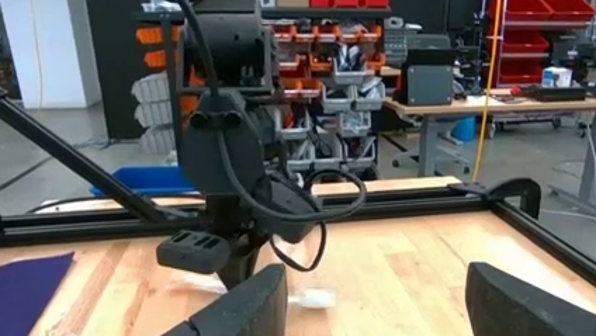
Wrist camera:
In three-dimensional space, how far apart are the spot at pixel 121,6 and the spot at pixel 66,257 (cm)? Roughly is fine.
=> 419 cm.
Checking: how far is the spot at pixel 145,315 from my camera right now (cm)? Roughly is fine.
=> 46 cm.
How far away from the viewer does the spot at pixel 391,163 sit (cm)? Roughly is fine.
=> 373 cm.
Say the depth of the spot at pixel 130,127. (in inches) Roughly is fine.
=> 175 in.
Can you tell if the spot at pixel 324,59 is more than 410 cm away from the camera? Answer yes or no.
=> No.
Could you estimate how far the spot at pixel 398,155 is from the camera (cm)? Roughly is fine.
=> 395 cm.
